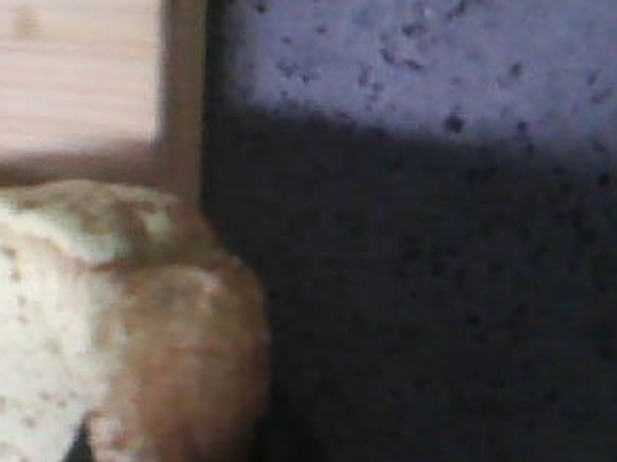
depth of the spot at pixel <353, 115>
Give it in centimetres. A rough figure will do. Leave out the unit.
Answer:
16
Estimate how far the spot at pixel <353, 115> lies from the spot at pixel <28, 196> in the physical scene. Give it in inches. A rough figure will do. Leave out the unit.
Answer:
2
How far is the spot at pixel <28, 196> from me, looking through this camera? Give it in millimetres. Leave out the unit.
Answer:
129
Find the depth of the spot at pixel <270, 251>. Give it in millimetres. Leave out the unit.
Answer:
165
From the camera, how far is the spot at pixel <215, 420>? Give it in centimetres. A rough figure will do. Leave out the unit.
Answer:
9
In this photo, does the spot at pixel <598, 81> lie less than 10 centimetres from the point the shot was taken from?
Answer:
No
